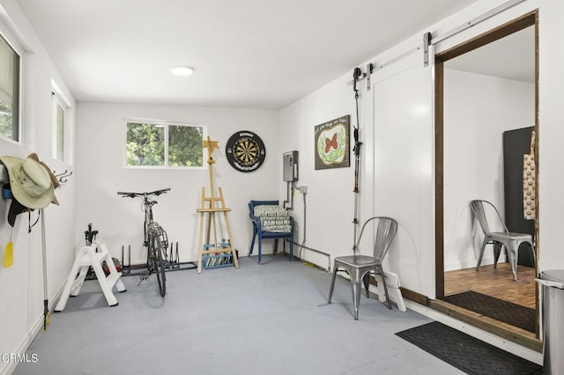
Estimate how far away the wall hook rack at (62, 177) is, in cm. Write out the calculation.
Edge pixels: (53, 173), (73, 173)
True size ≈ 22.7 cm
Apparent size = 73 - 53 = 20 px
Focal length ≈ 330 px
Depth = focal length · true size / apparent size = 330 · 22.7 / 20 = 374.6 cm
